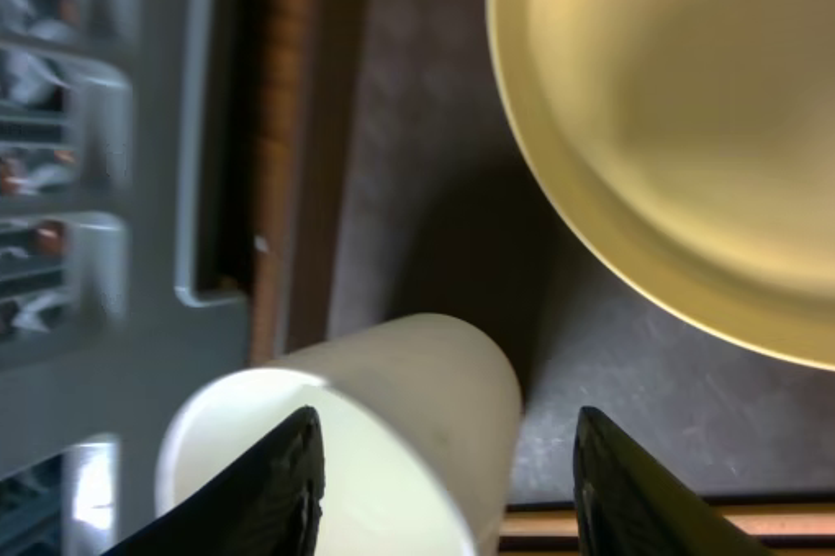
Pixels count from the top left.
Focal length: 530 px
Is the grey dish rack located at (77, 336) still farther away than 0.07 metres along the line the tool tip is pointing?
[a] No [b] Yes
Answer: [a] No
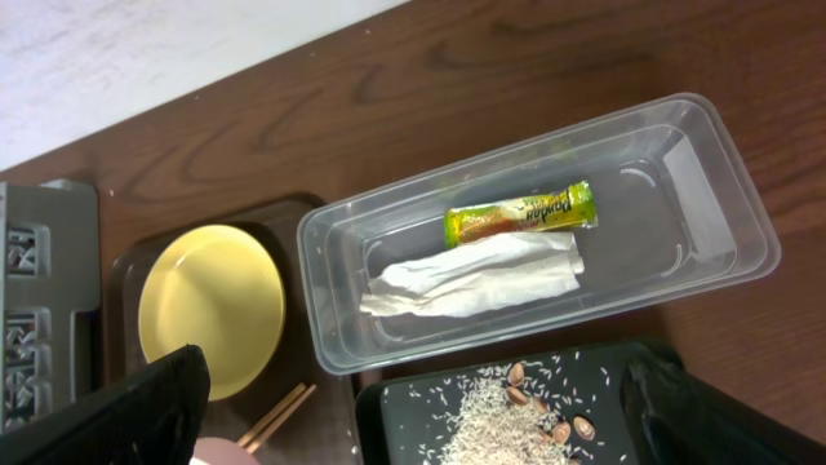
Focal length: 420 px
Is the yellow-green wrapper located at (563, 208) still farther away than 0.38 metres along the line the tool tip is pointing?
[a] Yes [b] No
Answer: [b] No
